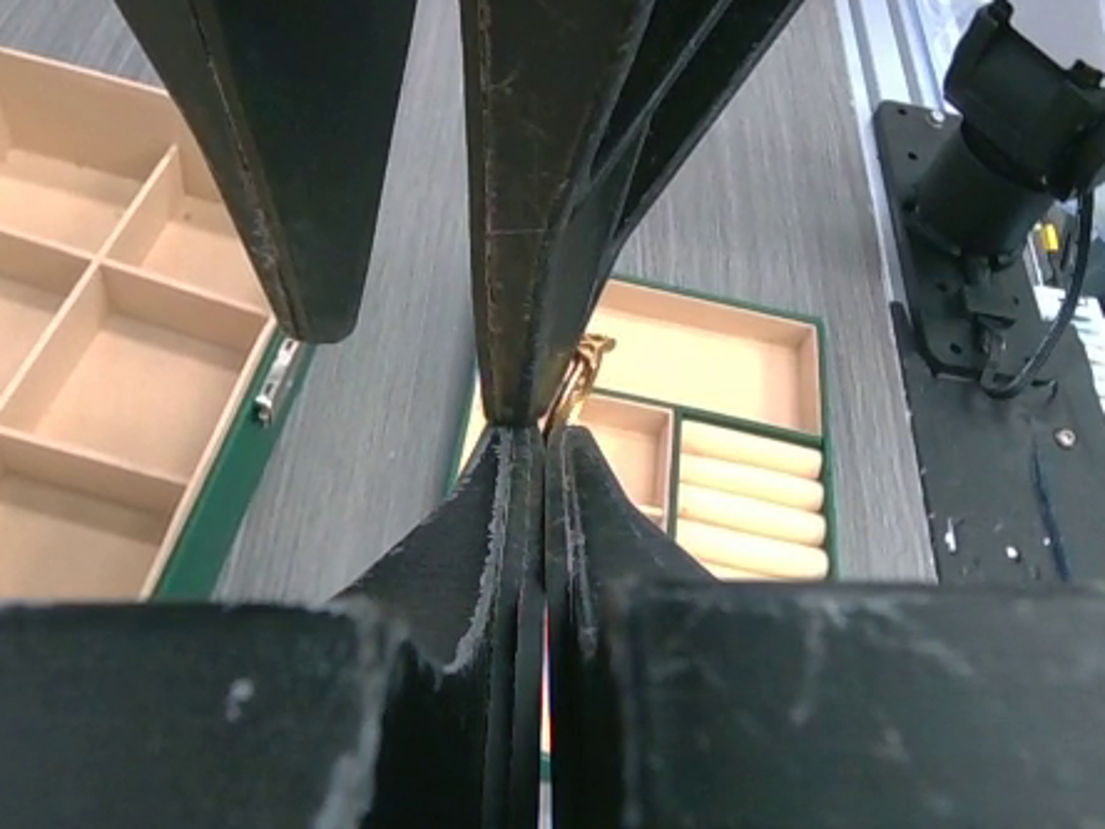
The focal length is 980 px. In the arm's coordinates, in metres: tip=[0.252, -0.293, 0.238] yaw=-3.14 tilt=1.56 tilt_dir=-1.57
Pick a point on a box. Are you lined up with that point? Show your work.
Box: at (31, 374)
Going straight down, the gripper lands at: (540, 443)
Error right in the image ≈ -0.160 m
Error up in the image ≈ 0.128 m
Image right, in the arm's axes = (cos(yaw), sin(yaw)) = (cos(-3.14), sin(-3.14)) = (-1.000, -0.002)
Image up, in the arm's axes = (-sin(yaw), cos(yaw)) = (0.002, -1.000)
Move = error right × image right + error up × image up = -0.160 × (-1.000, -0.002) + 0.128 × (0.002, -1.000) = (0.160, -0.128) m
Target = tip + move = (0.252, -0.293) + (0.160, -0.128) = (0.412, -0.421) m
Distance to move = √(0.160² + (-0.128)²) = 0.205 m
Lined up (within 0.02 m)? 0.205 ≥ 0.02, so no
